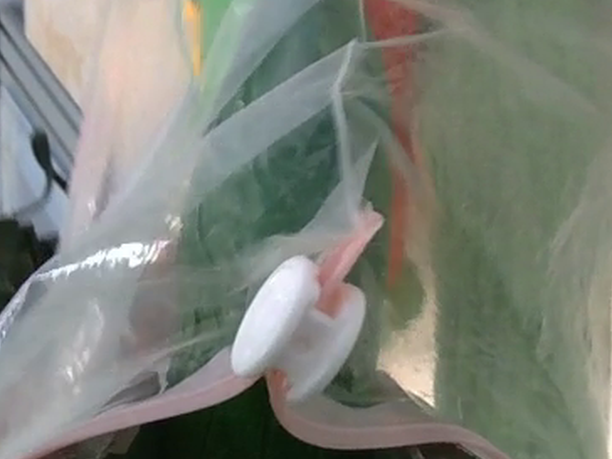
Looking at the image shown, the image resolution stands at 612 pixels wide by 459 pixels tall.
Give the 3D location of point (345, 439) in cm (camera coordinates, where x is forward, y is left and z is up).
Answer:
(10.2, -0.6, -3.0)

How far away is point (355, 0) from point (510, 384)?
90 mm

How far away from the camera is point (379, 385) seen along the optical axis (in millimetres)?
119

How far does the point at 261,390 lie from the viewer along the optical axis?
10.9 cm

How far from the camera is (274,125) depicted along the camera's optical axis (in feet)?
0.387

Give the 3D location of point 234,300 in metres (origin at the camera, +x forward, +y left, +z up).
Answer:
(0.110, 0.011, -0.011)

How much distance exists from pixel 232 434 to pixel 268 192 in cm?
3.8

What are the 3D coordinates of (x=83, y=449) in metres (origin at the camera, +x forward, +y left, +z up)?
(0.093, 0.029, -0.029)

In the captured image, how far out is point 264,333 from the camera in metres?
0.102

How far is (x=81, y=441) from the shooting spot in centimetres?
9.7

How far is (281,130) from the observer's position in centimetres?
11.8

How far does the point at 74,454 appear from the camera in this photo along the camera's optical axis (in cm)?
9.2

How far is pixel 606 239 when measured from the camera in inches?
8.39

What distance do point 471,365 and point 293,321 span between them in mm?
69

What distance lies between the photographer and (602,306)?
219mm
